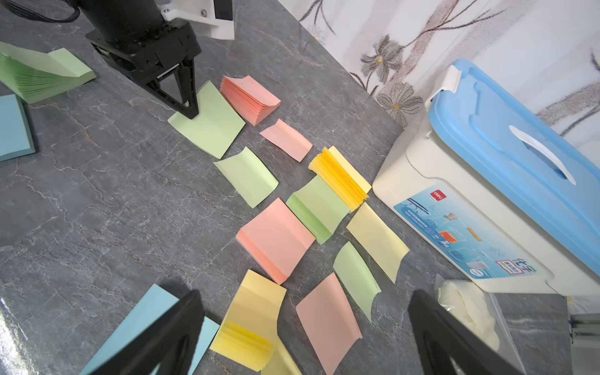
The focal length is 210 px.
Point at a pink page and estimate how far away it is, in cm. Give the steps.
Location: (323, 310)
Edge pixels: (307, 335), (353, 313)
Span in pixels = sqrt((353 - 307)**2 + (335 - 313)**2) = 51 px
Actual span ~ 6.7 cm
Distance from the camera = focal length * actual span / span in pixels = 210 * 6.7 / 51 = 27.6 cm
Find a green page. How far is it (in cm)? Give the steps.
Location: (213, 129)
Edge pixels: (191, 141), (228, 104)
Span in pixels = sqrt((228 - 191)**2 + (141 - 104)**2) = 52 px
Actual span ~ 8.5 cm
Distance from the camera = focal length * actual span / span in pixels = 210 * 8.5 / 52 = 34.3 cm
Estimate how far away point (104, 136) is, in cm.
27.6
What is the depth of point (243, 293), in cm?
24.1
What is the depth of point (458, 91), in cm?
29.3
